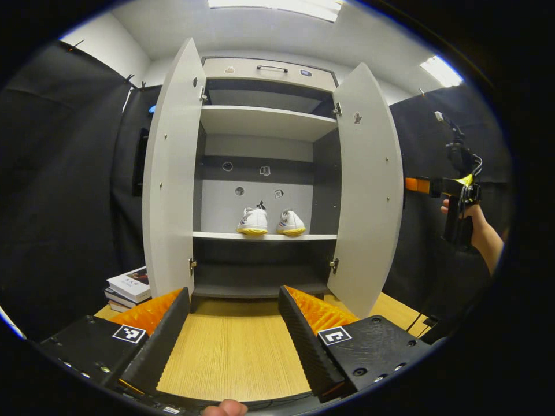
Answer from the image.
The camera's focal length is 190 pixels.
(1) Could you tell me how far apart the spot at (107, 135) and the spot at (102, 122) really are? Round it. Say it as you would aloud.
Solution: ten centimetres
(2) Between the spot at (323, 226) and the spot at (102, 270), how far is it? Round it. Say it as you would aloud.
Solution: one hundred twelve centimetres
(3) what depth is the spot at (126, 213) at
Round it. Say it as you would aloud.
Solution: seventy-five centimetres
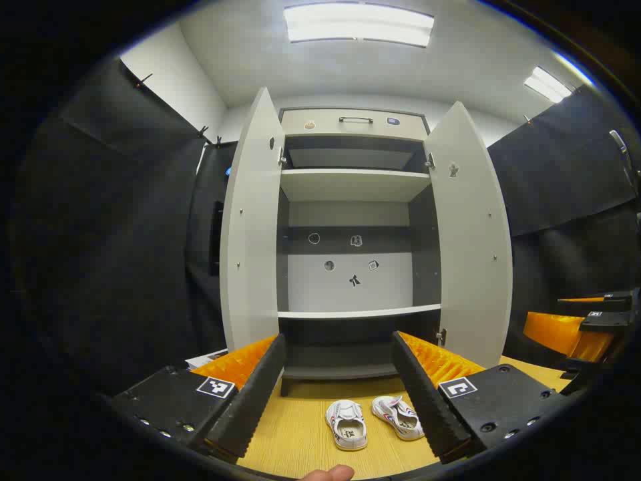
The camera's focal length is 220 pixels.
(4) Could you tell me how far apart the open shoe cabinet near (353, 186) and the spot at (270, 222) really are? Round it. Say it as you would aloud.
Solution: thirty-two centimetres
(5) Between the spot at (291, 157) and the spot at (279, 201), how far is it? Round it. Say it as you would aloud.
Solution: twenty-five centimetres
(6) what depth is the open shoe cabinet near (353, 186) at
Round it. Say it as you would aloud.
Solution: sixty-seven centimetres
